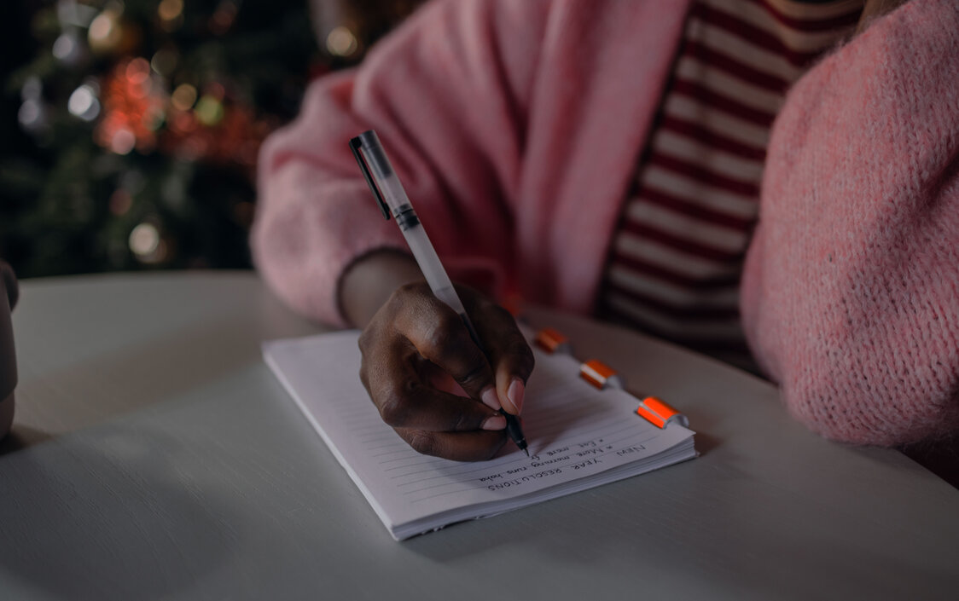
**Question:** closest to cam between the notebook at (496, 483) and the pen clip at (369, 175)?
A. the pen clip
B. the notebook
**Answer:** B

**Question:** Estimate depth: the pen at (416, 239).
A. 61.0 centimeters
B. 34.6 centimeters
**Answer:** B

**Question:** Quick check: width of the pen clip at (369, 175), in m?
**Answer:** 0.004 meters

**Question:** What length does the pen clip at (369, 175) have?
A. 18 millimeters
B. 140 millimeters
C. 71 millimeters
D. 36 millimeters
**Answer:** D

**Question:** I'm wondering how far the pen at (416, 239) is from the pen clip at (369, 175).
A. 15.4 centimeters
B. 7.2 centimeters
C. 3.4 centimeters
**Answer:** C

